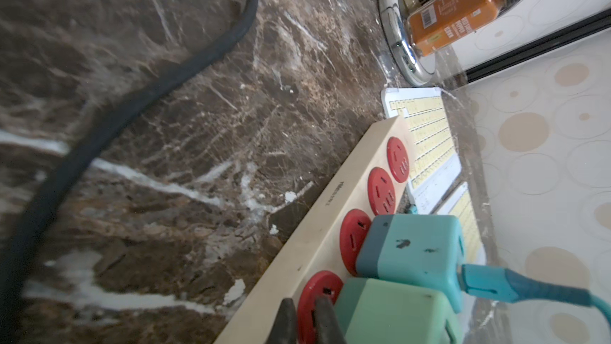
For the green charger seen at column 397, row 332 to end up at the strip seen at column 297, row 258, does it shift right or left?

left

The green charger seen at column 397, row 332 is the goal: which vertical direction on screen gets the strip seen at column 297, row 258 there?

down

